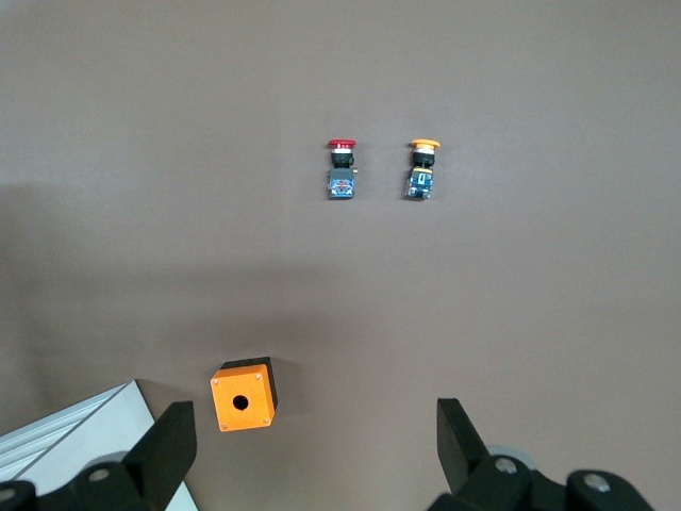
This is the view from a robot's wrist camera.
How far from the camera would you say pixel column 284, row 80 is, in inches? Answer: 22.3
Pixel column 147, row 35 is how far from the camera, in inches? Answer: 22.1
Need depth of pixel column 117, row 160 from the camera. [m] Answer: 0.583
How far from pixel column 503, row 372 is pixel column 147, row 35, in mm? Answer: 700
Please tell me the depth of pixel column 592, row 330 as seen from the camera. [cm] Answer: 60.2
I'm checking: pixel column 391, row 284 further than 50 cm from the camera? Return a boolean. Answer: true
